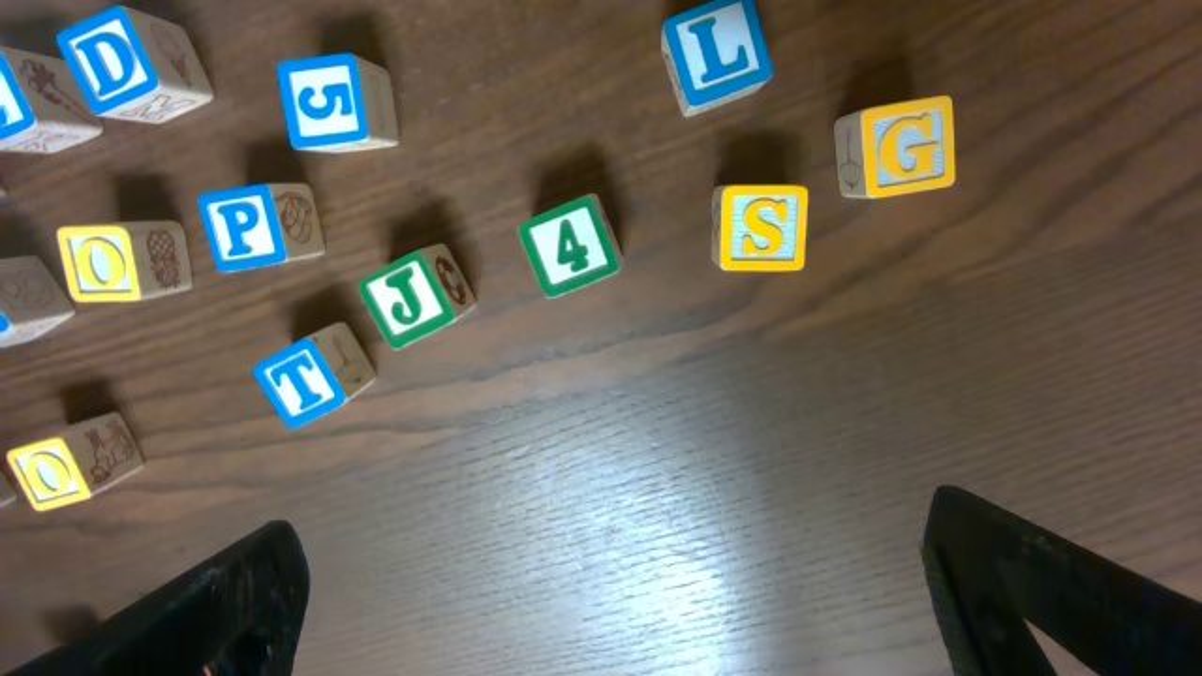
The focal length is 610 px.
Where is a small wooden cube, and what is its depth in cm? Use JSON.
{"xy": [72, 466], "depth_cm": 26.0}
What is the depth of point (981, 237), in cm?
23.9
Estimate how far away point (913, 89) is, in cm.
22.8
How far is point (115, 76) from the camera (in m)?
0.220
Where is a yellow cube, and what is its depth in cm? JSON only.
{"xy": [894, 139], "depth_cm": 20.5}
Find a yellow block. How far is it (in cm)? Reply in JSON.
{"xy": [94, 245], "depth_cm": 23.6}
